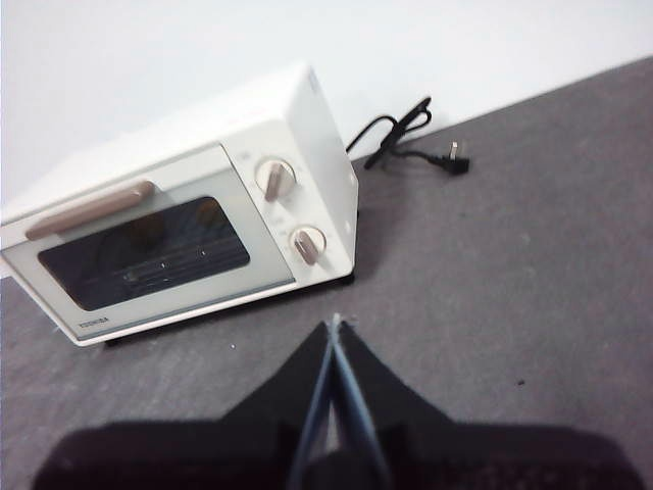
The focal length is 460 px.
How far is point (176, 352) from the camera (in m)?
0.52
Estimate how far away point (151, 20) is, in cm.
68.3
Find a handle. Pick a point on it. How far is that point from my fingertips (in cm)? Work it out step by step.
Where the fingertips would meet: at (334, 332), depth: about 13.4 cm
Handle: at (126, 198), depth: about 41.0 cm
Ahead = object depth - fingertip depth = 41.0 - 13.4 = 27.6 cm
Right of the fingertips: about -18.5 cm
Down from the fingertips: about -6.6 cm
Straight-line distance = sqrt(ahead^2 + right^2 + down^2) = sqrt(27.6^2 + (-18.5)^2 + (-6.6)^2) = 33.9 cm
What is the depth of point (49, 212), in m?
0.45
